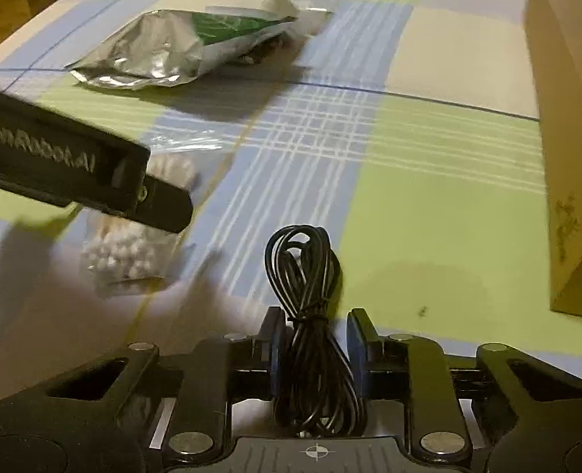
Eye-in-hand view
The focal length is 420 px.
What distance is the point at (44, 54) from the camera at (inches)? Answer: The point at (44, 54) appears at a camera distance of 15.1in.
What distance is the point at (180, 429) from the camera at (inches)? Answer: The point at (180, 429) appears at a camera distance of 2.5in.
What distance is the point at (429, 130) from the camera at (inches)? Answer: The point at (429, 130) appears at a camera distance of 10.0in.
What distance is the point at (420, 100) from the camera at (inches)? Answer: The point at (420, 100) appears at a camera distance of 10.8in.
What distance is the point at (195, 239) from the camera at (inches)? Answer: The point at (195, 239) appears at a camera distance of 8.3in.
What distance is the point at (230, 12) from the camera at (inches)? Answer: The point at (230, 12) appears at a camera distance of 10.9in.
